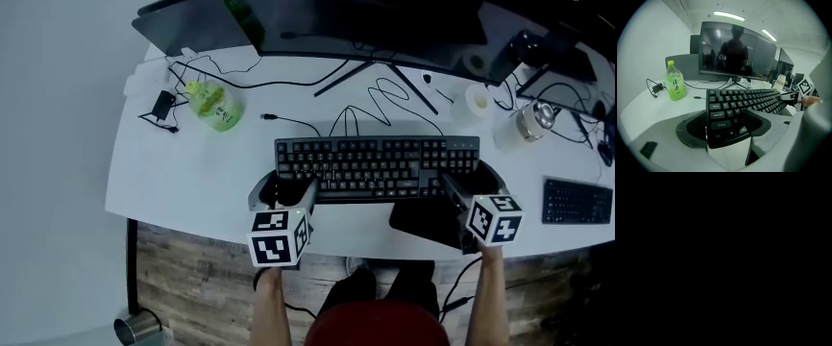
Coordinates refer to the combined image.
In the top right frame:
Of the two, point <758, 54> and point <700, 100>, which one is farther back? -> point <758, 54>
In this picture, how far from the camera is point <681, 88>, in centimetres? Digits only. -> 22.0
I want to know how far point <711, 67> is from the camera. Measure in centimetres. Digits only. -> 32.6
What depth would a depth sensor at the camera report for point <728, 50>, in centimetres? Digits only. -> 28.2
